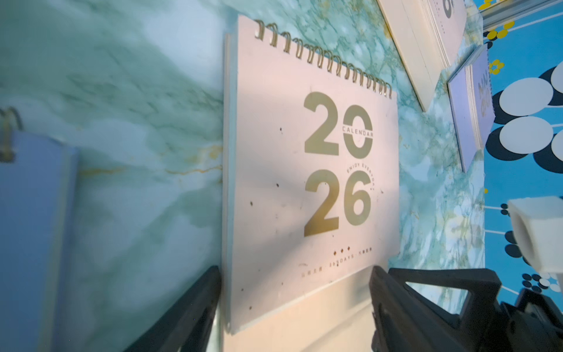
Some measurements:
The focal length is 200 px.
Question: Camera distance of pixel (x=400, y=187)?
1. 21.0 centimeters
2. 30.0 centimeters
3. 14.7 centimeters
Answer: 1.

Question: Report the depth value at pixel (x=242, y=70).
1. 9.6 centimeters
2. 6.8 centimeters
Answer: 1.

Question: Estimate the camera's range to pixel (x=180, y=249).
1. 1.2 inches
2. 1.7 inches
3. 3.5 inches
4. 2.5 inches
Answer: 3.

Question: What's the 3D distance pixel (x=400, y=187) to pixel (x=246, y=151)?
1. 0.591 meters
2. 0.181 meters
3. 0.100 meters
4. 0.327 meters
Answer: 2.

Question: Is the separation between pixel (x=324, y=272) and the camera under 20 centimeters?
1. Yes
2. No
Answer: 1.

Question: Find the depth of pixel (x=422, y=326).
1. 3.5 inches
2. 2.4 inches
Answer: 2.

